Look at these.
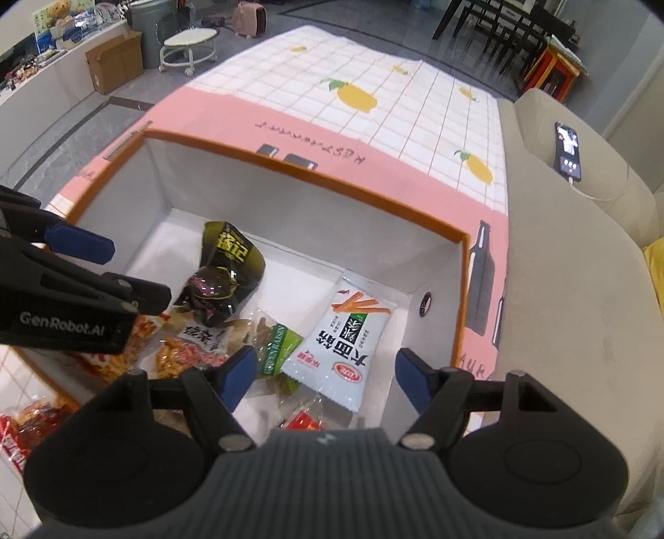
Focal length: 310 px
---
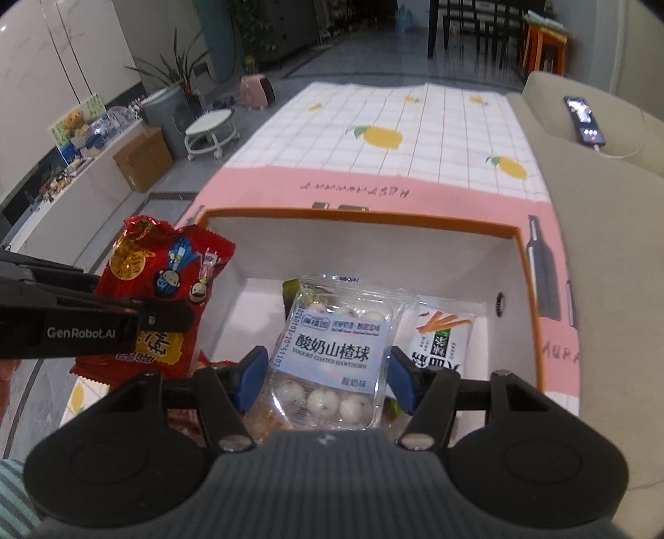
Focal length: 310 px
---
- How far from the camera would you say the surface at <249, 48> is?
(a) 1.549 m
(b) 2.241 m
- b
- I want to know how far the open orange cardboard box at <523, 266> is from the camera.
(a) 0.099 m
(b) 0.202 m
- b
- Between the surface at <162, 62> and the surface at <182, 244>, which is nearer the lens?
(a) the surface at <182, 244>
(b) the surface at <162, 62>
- a
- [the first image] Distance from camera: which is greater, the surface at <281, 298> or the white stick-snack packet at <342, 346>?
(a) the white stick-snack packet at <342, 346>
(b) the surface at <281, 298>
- b
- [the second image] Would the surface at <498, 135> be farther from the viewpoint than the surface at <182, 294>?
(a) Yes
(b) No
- a
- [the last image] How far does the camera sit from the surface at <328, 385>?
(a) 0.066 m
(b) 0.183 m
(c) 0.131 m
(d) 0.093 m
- c
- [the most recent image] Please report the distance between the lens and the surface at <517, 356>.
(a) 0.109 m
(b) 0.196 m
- b
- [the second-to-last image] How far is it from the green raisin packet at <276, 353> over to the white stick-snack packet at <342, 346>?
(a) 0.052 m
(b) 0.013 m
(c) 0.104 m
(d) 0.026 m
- a
